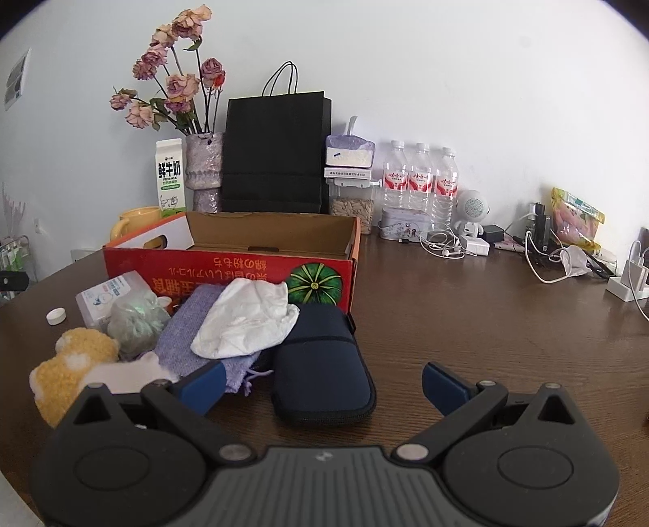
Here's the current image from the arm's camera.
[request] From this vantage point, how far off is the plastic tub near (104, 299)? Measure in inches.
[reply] 9.8
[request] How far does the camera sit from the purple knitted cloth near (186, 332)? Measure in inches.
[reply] 9.4
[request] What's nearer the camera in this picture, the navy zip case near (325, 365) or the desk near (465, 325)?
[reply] navy zip case
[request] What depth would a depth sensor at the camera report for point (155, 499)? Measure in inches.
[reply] 1.5
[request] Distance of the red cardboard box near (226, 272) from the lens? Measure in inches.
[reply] 12.0
